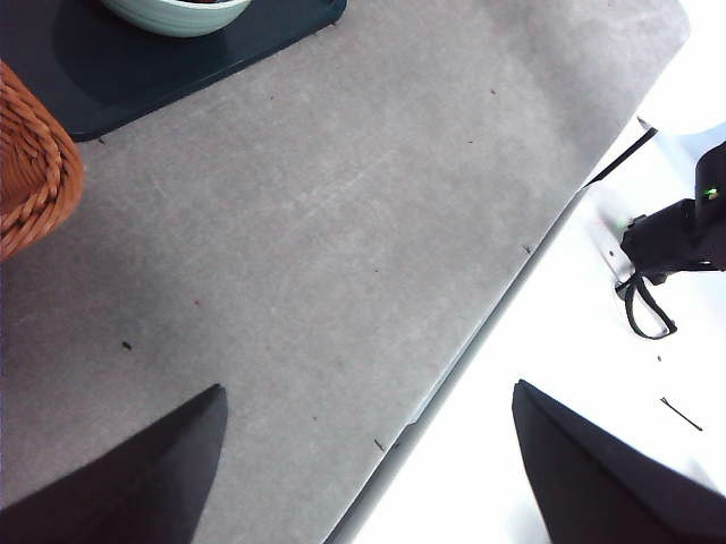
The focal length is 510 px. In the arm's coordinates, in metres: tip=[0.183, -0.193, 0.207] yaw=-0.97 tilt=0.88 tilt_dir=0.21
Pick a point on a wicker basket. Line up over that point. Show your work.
Wicker basket: pixel (27, 170)
Spot straight below the gripper: (229, 464)
Error right in the picture ≈ -0.113 m
Error up in the picture ≈ 0.116 m
Picture right, in the arm's axes = (cos(yaw), sin(yaw)) = (cos(-0.97), sin(-0.97)) = (0.565, -0.825)
Picture up, in the arm's axes = (-sin(yaw), cos(yaw)) = (0.825, 0.565)
Move = error right · picture right + error up · picture up = -0.113 · (0.565, -0.825) + 0.116 · (0.825, 0.565) = (0.032, 0.159) m
Goal = tip + move = (0.183, -0.193) + (0.032, 0.159) = (0.215, -0.034) m
Distance to move = √(0.032² + 0.159²) = 0.162 m
Lined up already (within 0.02 m)? 0.162 ≥ 0.02, so no
